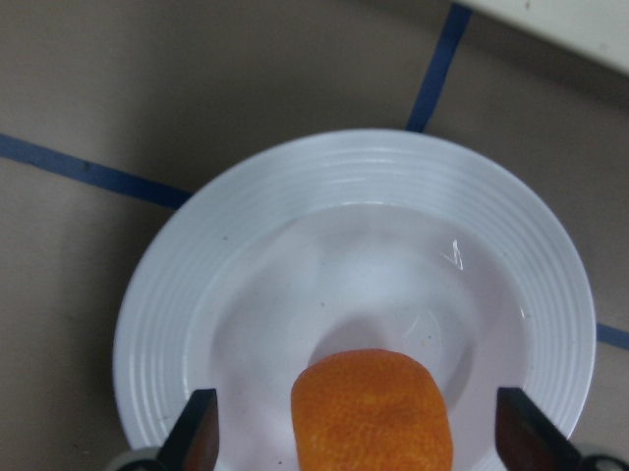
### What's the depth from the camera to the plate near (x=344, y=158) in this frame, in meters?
around 0.19m

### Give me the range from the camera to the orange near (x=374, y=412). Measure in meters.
around 0.18m

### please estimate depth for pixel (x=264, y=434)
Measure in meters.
around 0.24m

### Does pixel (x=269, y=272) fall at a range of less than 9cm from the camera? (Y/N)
N

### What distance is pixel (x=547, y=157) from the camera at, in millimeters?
around 229mm

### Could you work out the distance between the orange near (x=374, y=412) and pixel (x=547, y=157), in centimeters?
around 15cm

